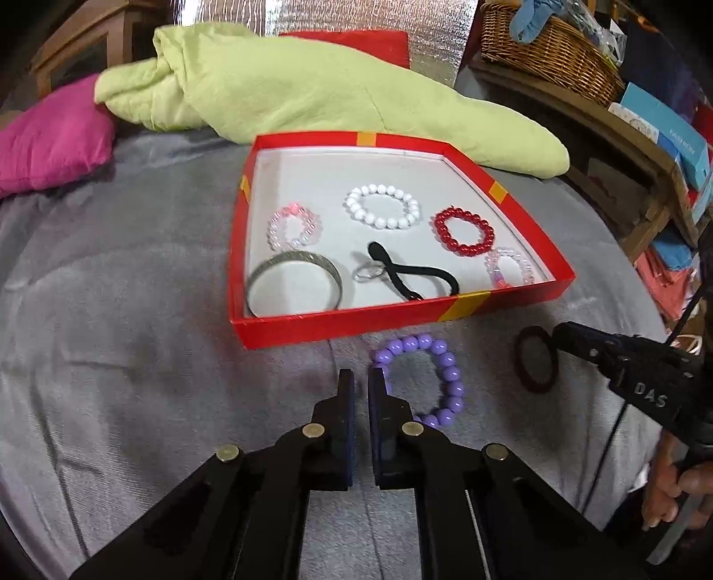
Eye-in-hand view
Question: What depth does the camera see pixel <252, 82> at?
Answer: Pixel <252, 82> sits about 24.6 cm away.

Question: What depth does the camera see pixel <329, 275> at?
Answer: Pixel <329, 275> sits about 18.3 cm away.

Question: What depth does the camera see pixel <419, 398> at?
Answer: Pixel <419, 398> sits about 14.3 cm away.

